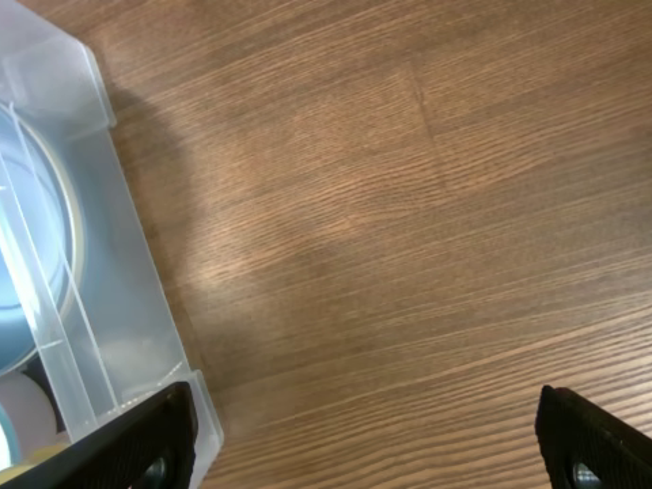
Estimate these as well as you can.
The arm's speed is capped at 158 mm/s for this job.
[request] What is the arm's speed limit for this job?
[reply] The arm's speed limit is 158 mm/s.
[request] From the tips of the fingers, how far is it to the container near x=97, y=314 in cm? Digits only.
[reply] 23.7
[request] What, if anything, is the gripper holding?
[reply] The gripper's fingers are apart with nothing held between them.
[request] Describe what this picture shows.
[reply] A wood-grain surface is seen from above, with a translucent plastic bin holding round items at the left and two black gripper fingers at the bottom.
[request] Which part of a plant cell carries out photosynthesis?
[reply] Photosynthesis takes place in the chloroplasts.
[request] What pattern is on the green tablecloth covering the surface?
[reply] No tablecloth; it's bare brown wood grain.
